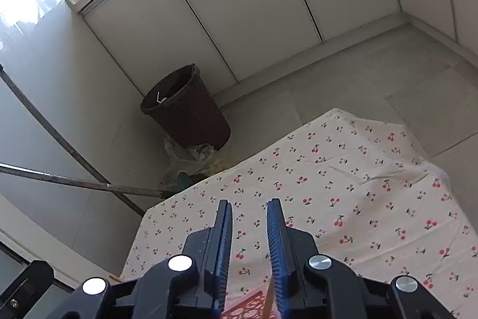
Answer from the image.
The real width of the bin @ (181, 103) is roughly 21.5 centimeters.
